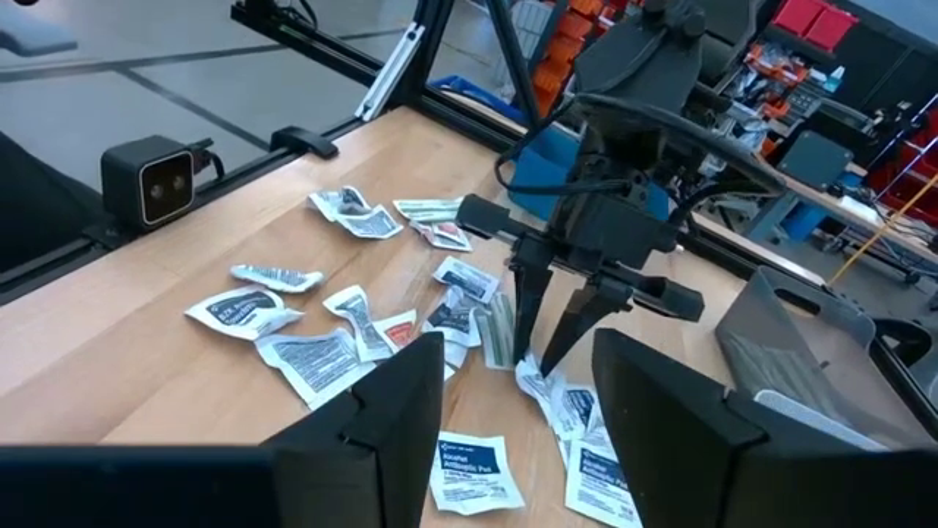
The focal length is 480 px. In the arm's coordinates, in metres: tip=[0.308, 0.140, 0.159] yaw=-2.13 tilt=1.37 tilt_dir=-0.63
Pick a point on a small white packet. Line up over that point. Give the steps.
Small white packet: pixel (287, 280)
Spot straight below the gripper: below the picture
Offset right in the picture ~ -0.091 m
Offset up in the picture ~ 0.180 m
Picture right, in the arm's axes = (cos(yaw), sin(yaw)) = (cos(-2.13), sin(-2.13)) = (-0.531, -0.848)
Picture up, in the arm's axes = (-sin(yaw), cos(yaw)) = (0.848, -0.531)
Move = offset right * picture right + offset up * picture up = -0.091 * (-0.531, -0.848) + 0.180 * (0.848, -0.531) = (0.201, -0.018) m
New position = tip + move = (0.308, 0.140) + (0.201, -0.018) = (0.509, 0.122) m
Distance to move = sqrt(0.201**2 + (-0.018)**2) = 0.202 m
Lined up before moving (within 0.02 m)? 0.202 >= 0.02, so no
